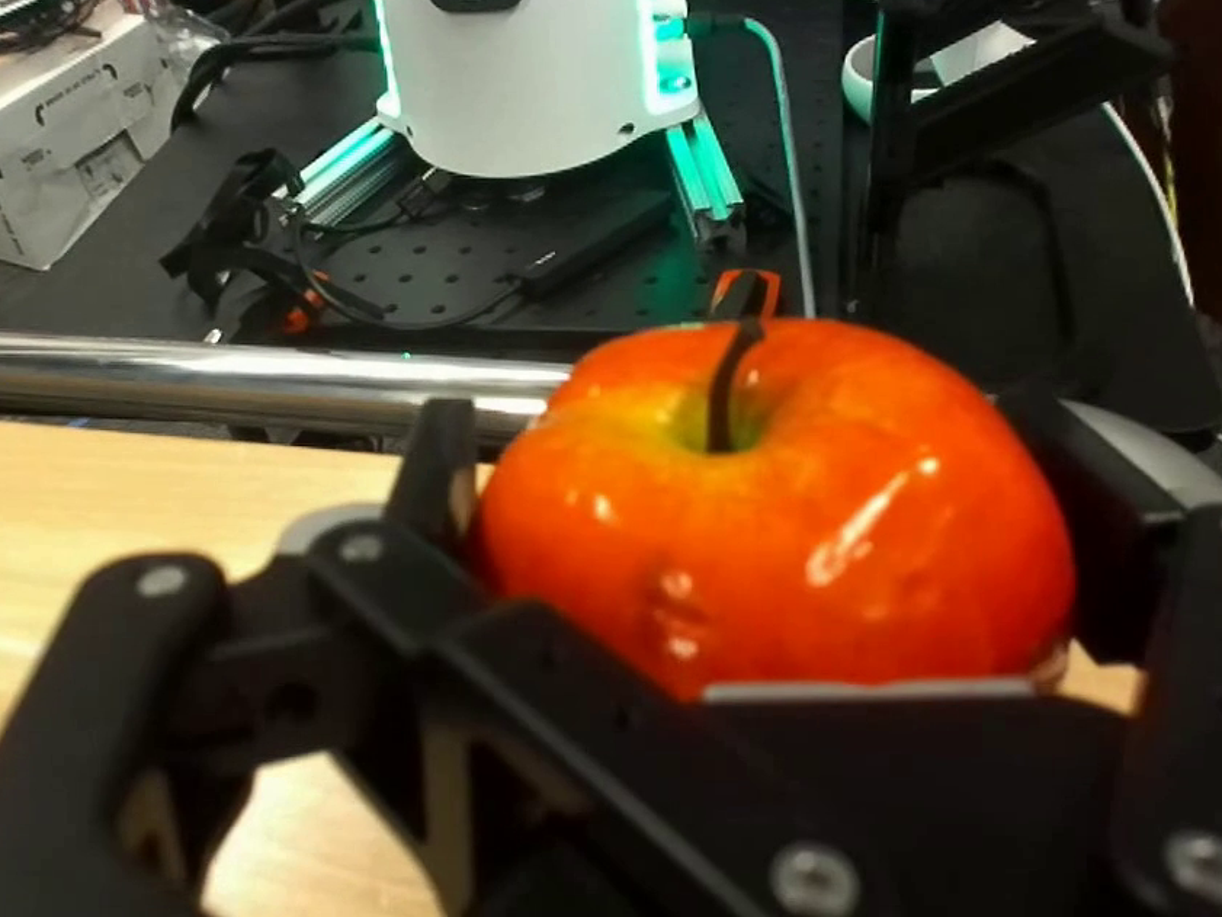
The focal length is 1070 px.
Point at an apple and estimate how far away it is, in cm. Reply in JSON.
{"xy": [783, 541], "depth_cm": 11.9}
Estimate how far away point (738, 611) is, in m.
0.117
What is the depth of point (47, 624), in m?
0.257
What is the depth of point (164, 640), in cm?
9.8
